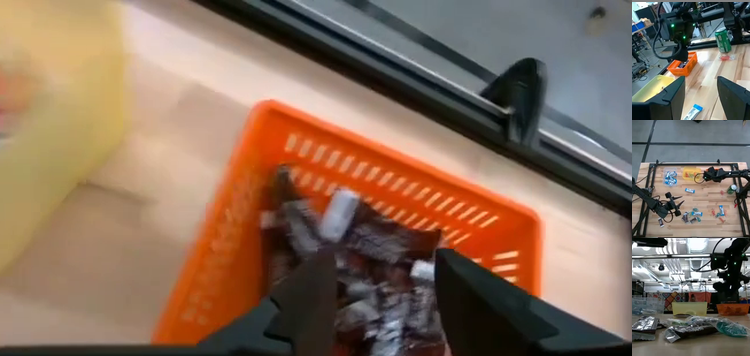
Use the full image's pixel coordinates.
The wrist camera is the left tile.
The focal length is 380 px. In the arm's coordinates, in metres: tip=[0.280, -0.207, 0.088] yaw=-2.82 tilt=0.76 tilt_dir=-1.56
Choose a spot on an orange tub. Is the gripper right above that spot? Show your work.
Orange tub: at (224, 249)
Where the gripper would land: (327, 302)
Error right in the image ≈ -0.052 m
Error up in the image ≈ 0.017 m
Image right, in the arm's axes = (cos(yaw), sin(yaw)) = (cos(-2.82), sin(-2.82)) = (-0.949, -0.316)
Image up, in the arm's axes = (-sin(yaw), cos(yaw)) = (0.316, -0.949)
Move = error right × image right + error up × image up = -0.052 × (-0.949, -0.316) + 0.017 × (0.316, -0.949) = (0.055, 0.000) m
Goal = tip + move = (0.280, -0.207) + (0.055, 0.000) = (0.335, -0.207) m
Distance to move = √(0.055² + 0.000²) = 0.055 m
Lined up (within 0.02 m)? 0.055 ≥ 0.02, so no
